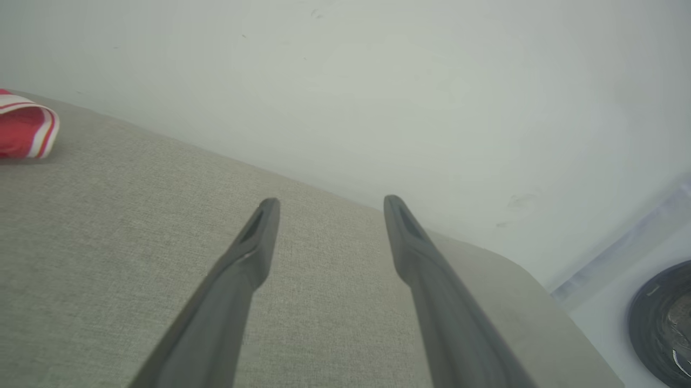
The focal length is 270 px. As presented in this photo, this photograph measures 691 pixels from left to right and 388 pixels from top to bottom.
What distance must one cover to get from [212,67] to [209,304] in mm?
546

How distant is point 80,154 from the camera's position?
0.273m

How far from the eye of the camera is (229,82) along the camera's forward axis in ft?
1.680

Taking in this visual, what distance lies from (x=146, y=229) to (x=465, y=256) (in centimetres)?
51.1

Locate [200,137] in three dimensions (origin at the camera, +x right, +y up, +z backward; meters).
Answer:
(-0.305, 0.104, -0.559)

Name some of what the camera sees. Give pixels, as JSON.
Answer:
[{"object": "garment", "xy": [24, 126]}]

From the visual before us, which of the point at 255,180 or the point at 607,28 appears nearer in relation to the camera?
the point at 255,180

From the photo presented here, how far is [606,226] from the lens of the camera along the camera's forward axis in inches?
34.43

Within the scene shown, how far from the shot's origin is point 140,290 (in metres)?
0.194

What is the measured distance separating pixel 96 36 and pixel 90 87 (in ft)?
0.322

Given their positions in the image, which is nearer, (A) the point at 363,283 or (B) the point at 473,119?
(A) the point at 363,283

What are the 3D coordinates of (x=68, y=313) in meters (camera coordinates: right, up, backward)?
(-0.179, -0.084, -0.161)

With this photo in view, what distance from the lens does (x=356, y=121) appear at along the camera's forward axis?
1.910 feet

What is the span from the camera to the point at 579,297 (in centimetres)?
99.1

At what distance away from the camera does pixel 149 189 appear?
27.7cm

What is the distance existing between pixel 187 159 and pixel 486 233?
2.688 ft

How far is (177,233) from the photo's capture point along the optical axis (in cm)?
24.8

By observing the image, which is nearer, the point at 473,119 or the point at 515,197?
the point at 473,119
